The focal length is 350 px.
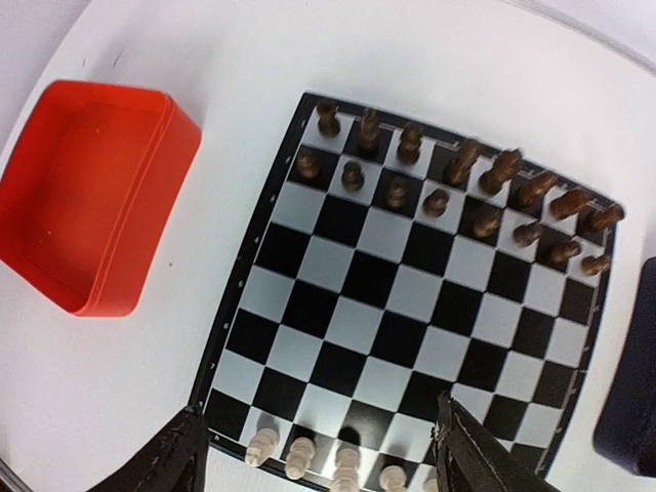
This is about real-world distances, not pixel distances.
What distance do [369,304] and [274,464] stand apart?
135mm

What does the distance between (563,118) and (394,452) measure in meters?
0.310

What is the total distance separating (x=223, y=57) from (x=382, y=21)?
0.157 m

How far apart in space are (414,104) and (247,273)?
0.189m

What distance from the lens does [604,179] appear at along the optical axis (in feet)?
0.783

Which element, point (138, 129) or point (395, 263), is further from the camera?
point (138, 129)

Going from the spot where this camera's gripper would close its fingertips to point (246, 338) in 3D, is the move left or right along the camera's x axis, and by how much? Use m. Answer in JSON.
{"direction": "left", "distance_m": 0.051}

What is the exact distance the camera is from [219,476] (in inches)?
9.14

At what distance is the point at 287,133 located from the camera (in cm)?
26.2

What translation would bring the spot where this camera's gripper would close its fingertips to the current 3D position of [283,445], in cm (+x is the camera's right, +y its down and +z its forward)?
(-2.5, 8.7, 12.5)

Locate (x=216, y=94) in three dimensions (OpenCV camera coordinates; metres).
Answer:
(-0.094, -0.137, 0.291)

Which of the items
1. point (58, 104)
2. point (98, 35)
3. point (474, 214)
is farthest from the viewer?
point (98, 35)

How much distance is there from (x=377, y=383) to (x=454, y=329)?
0.063 metres

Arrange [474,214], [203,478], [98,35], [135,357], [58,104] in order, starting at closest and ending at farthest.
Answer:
[203,478] < [474,214] < [135,357] < [58,104] < [98,35]

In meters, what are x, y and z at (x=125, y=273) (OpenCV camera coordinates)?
(-0.147, 0.021, 0.238)

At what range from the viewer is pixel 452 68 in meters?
0.271

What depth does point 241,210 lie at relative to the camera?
0.267 meters

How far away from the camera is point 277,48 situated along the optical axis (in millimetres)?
293

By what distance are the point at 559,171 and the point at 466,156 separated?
0.380 feet

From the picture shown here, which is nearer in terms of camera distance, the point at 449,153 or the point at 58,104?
the point at 449,153

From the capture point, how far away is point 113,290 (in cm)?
22.9

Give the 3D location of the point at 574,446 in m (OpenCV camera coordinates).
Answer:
(0.208, 0.164, 0.204)

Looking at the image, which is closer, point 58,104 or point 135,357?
point 135,357

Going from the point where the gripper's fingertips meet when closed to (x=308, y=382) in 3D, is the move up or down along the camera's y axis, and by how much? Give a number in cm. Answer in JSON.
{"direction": "down", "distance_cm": 4.0}

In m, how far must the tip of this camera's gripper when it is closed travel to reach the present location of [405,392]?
0.143

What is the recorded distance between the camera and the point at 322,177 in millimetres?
249

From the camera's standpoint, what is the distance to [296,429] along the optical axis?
0.720ft
